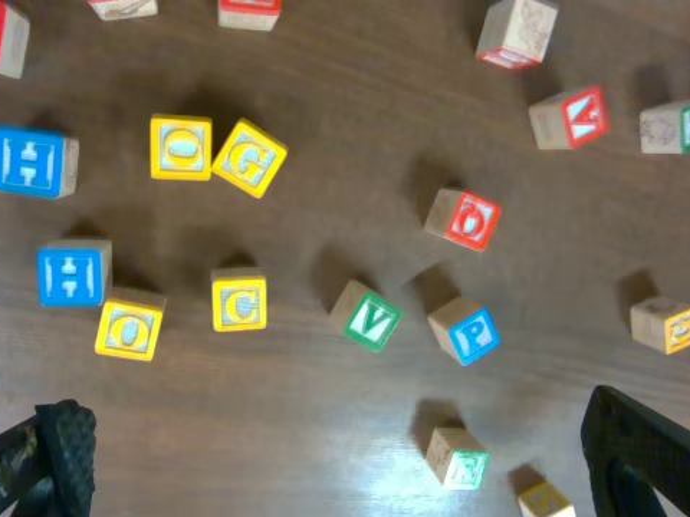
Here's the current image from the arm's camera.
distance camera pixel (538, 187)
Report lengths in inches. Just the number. 13.3
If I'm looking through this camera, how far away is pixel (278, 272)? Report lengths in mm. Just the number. 298
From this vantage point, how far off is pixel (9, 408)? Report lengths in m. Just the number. 0.268
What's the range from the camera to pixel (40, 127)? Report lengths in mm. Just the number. 244
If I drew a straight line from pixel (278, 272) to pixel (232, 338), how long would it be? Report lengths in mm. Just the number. 52
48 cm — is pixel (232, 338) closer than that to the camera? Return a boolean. True
